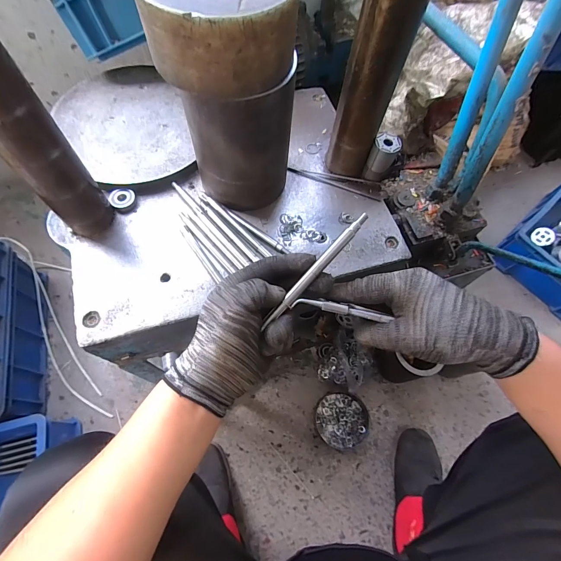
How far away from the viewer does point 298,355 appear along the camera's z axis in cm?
83.8

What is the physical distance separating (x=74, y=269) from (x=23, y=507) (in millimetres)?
265

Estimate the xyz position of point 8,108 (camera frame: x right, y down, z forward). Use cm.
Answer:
(-24.6, -15.6, 29.3)

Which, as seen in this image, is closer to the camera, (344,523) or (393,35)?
(393,35)

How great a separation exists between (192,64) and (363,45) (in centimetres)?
19.3

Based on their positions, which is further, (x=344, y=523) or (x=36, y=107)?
(x=344, y=523)

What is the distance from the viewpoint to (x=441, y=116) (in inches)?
26.84

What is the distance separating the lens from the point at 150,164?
0.489 meters

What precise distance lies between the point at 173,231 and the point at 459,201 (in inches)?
18.42

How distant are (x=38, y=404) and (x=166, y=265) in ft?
1.930

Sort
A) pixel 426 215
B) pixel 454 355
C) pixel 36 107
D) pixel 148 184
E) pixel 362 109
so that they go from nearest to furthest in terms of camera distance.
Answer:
pixel 454 355 < pixel 36 107 < pixel 362 109 < pixel 148 184 < pixel 426 215

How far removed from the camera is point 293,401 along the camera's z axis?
79.4cm

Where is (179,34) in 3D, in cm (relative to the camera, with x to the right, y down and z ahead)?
(-8.4, -20.5, 27.0)

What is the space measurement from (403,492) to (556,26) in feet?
2.593

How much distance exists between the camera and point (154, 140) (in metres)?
0.509

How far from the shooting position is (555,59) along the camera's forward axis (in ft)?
3.034

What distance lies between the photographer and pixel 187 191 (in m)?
0.498

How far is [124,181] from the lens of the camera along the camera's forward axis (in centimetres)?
47.3

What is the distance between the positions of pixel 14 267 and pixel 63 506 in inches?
28.59

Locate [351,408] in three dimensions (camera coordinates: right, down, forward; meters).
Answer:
(0.172, 0.309, 0.784)

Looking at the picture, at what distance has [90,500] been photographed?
0.795ft

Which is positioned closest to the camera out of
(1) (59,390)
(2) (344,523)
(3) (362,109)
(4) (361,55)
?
(4) (361,55)

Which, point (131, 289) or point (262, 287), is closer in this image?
point (262, 287)
